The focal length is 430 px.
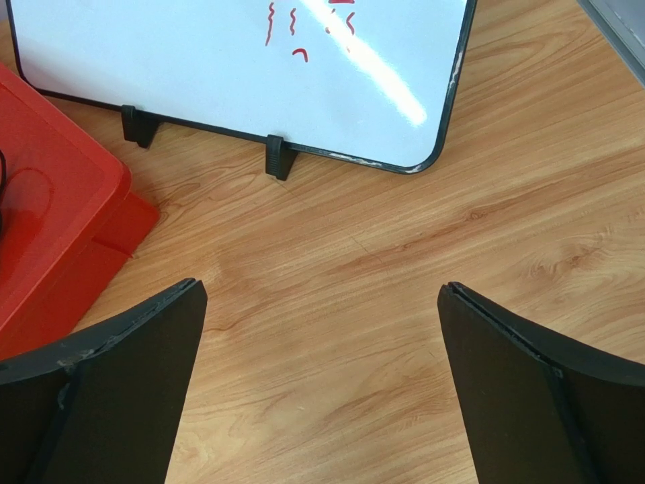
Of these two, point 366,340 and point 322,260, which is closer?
point 366,340

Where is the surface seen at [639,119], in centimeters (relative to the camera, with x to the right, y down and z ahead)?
(22.5, -8.6, 30.4)

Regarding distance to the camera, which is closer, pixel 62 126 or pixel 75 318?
pixel 62 126

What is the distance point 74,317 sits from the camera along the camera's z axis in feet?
1.170

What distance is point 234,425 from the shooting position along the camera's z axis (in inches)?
12.22

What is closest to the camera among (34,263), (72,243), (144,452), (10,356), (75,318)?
(144,452)

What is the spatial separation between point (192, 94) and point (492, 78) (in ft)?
0.798

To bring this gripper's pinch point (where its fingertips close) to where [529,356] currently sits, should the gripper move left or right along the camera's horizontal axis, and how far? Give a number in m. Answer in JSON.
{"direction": "right", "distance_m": 0.041}

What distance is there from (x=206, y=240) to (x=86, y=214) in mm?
92

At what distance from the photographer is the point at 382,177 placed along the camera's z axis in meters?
0.338

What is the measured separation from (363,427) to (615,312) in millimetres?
178

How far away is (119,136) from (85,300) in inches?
6.28

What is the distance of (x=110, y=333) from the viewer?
0.318ft

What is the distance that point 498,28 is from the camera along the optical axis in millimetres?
351

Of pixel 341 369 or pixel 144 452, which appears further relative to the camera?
pixel 341 369

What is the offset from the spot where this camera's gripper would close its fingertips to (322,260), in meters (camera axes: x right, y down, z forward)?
(0.001, -0.003, 0.181)

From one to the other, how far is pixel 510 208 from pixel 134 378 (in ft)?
0.918

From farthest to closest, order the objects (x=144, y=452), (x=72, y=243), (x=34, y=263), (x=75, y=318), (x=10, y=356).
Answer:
(x=34, y=263)
(x=75, y=318)
(x=10, y=356)
(x=72, y=243)
(x=144, y=452)

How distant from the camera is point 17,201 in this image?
41.7cm

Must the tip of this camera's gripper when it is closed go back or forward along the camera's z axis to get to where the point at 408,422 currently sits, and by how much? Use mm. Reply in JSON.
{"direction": "forward", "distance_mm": 135}

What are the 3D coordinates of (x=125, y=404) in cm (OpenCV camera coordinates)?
(-4.3, 3.5, 9.4)

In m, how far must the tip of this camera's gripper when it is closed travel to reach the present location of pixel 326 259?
0.180

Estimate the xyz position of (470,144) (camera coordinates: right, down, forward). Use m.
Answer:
(0.113, -0.074, 0.329)

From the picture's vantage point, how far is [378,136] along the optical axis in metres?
0.308

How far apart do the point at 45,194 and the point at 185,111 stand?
169 mm

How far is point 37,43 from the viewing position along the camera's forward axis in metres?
0.414

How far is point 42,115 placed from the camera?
1.107ft
